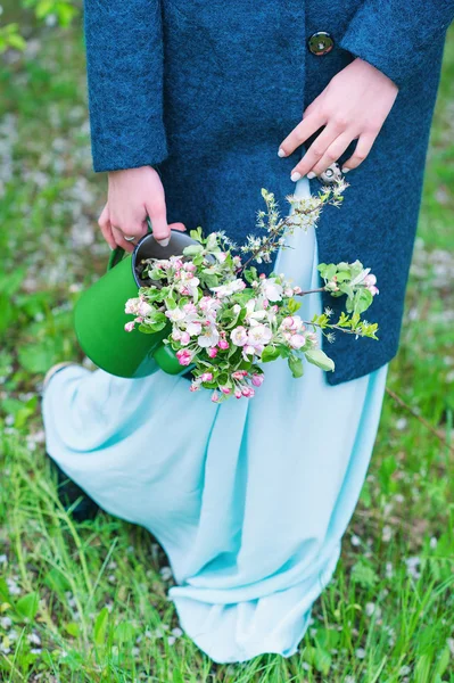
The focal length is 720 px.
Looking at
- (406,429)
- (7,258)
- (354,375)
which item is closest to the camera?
(354,375)

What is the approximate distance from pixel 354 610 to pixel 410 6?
1.23 metres

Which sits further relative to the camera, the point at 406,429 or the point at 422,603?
the point at 406,429

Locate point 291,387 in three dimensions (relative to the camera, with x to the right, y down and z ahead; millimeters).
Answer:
(124, 88, 1371)

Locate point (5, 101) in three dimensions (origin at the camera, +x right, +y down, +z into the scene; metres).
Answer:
(-1.14, -1.23, 3.69)

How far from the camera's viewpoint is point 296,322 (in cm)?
102

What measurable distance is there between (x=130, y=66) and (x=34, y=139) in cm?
255

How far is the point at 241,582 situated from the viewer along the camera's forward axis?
5.14 ft

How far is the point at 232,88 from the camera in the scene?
1141mm

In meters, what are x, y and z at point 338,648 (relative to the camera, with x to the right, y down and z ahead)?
(0.25, 0.68, 1.59)

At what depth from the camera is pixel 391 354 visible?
57.6 inches

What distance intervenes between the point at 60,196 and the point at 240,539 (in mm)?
2001

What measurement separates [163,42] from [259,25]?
0.53 feet

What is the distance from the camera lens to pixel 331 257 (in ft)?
4.04

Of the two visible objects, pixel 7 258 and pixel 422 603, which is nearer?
pixel 422 603

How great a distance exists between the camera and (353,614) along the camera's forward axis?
159cm

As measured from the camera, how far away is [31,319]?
2.48 m

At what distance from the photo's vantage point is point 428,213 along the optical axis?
3299 millimetres

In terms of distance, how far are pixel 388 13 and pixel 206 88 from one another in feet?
0.98

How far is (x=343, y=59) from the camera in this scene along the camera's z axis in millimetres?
1166

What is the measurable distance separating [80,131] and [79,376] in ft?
6.83

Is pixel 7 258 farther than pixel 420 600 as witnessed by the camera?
Yes

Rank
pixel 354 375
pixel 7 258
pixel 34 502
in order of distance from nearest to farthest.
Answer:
pixel 354 375, pixel 34 502, pixel 7 258
